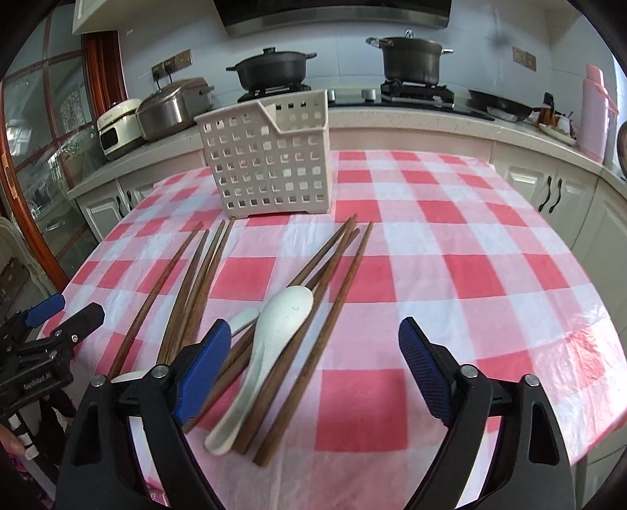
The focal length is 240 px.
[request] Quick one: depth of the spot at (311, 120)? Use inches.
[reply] 11.1 inches
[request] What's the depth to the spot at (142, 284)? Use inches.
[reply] 9.2 inches
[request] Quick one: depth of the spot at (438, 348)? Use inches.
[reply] 3.3 inches
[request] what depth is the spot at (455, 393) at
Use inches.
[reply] 2.5 inches
